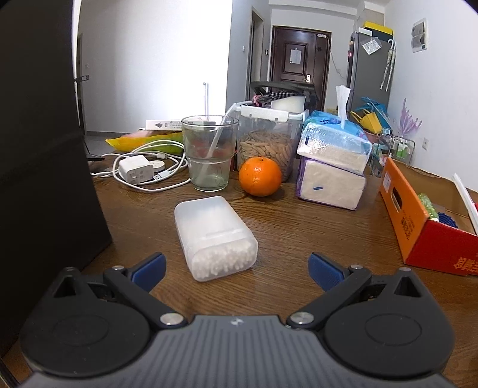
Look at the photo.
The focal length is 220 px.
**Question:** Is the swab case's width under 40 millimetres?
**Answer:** no

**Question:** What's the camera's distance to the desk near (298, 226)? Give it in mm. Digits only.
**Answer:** 279

